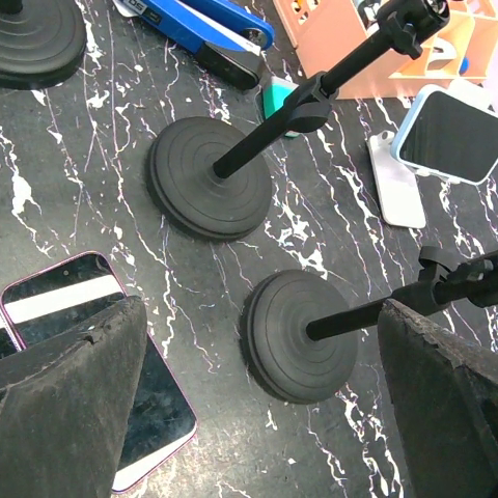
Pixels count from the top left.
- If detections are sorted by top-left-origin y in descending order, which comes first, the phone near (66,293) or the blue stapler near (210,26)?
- The phone
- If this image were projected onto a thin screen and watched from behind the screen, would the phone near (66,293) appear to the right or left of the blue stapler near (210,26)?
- Right
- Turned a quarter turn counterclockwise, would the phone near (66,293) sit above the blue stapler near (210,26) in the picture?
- No
